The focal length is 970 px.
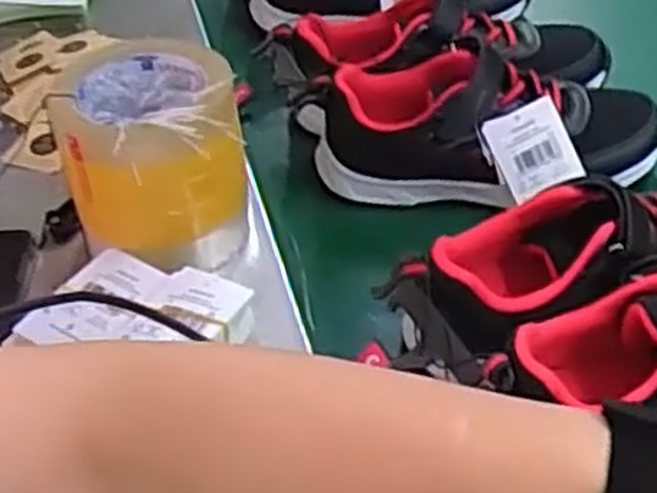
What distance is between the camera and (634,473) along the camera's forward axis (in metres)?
0.317

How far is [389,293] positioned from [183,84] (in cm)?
17.9

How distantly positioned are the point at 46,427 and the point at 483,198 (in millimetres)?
397

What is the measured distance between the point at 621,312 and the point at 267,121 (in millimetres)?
333

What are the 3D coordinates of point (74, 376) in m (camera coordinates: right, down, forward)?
(-0.085, 0.044, 0.328)

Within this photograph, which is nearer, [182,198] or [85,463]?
[85,463]

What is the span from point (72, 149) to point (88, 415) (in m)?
0.247

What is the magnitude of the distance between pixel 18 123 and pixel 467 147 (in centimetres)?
33.7

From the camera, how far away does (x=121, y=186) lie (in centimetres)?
55.6

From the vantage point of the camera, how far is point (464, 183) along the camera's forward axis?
654mm

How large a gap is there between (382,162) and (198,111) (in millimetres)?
163

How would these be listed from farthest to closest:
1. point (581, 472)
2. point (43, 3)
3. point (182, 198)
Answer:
point (43, 3), point (182, 198), point (581, 472)

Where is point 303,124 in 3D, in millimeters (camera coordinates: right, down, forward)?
(-19, -91, 728)

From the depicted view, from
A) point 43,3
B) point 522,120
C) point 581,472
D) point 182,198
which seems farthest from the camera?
point 43,3

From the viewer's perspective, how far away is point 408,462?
1.066 ft

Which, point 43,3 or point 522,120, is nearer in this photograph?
point 522,120

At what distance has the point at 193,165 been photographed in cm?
54.7

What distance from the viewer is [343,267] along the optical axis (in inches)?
27.75

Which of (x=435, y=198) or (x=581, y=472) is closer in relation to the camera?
(x=581, y=472)

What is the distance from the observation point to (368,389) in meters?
0.330

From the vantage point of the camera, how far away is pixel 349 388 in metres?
0.330

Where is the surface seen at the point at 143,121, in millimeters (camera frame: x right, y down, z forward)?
(-103, -69, 540)

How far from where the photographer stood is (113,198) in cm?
56.2
